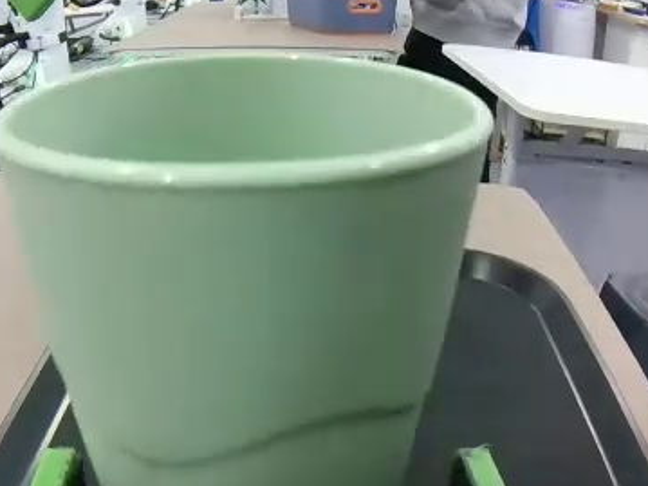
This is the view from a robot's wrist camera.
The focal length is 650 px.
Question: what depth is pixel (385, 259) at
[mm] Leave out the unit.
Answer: 88

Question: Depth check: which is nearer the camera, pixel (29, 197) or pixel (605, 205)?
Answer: pixel (29, 197)

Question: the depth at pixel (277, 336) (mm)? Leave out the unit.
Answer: 88

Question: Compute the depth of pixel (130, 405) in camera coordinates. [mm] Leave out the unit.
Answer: 97

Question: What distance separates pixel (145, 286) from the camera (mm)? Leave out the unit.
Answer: 84

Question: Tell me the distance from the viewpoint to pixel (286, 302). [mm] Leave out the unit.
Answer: 85

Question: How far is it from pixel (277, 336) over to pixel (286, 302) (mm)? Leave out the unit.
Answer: 6

